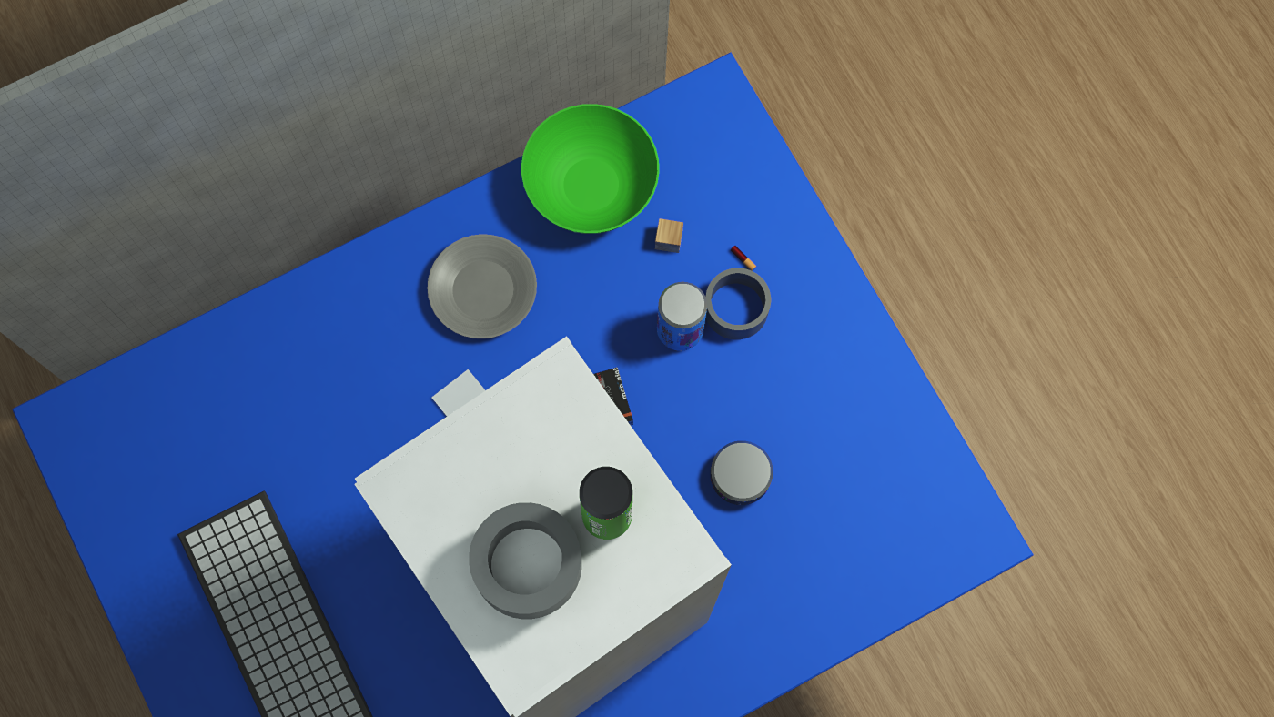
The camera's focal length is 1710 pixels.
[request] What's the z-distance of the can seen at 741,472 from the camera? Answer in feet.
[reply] 7.7
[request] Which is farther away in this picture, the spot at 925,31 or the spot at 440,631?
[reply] spot at 925,31
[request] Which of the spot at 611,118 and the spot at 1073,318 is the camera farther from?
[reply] spot at 1073,318
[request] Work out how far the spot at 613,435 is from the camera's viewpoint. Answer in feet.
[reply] 6.0
